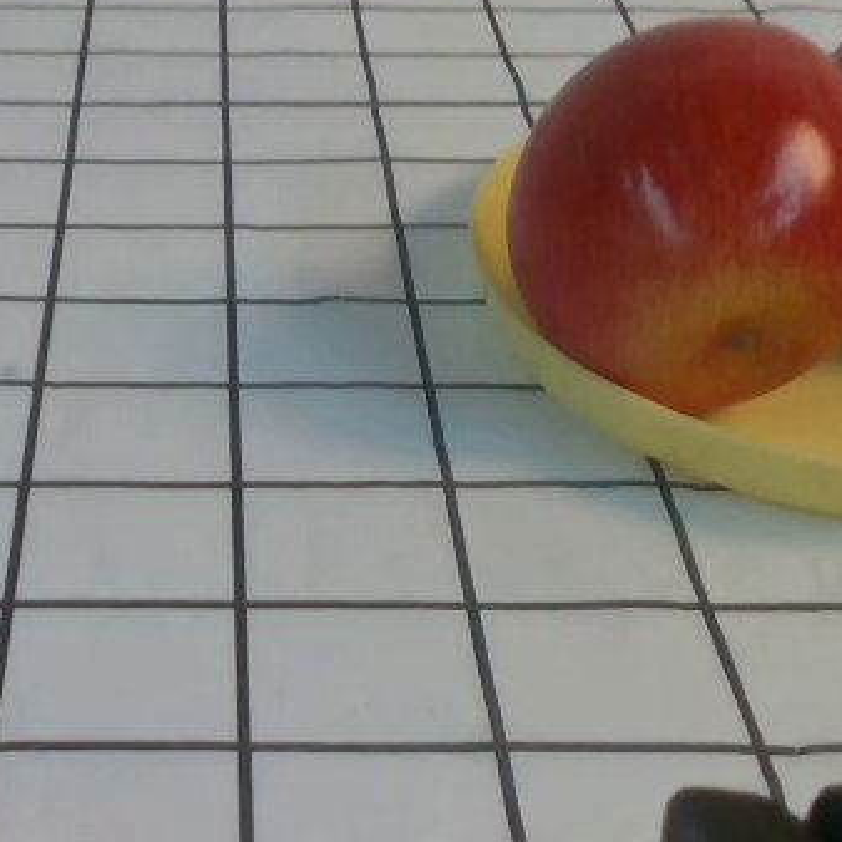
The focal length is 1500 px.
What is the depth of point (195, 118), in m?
0.48
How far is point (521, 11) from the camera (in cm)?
54.5
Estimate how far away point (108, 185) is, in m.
0.45
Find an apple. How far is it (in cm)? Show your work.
Position in the image: (698, 203)
Opposite edges: (620, 385), (786, 31)
Apparent size = √((786 - 620)² + (385 - 31)²) = 391 px
Physical size ≈ 7.9 cm
Distance from the camera = focal length · physical size / apparent size = 1500 · 7.9 / 391 = 30.3 cm
